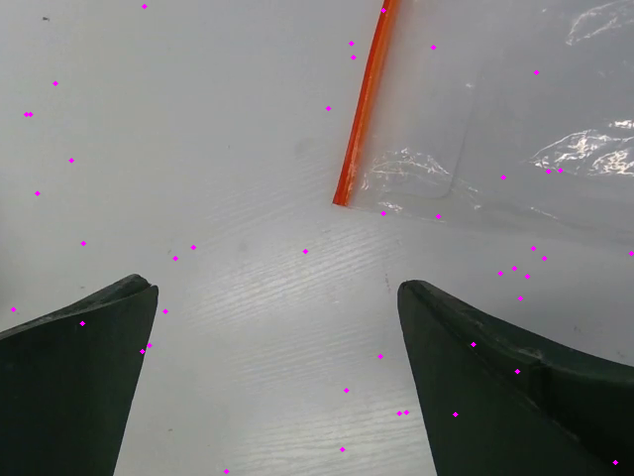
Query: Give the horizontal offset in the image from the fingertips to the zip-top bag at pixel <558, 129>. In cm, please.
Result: right: 21.2
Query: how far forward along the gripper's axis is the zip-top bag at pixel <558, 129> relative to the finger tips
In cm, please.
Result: 18.8
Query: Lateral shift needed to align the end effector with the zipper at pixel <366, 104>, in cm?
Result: right: 7.4
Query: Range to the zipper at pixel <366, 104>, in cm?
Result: 36.8
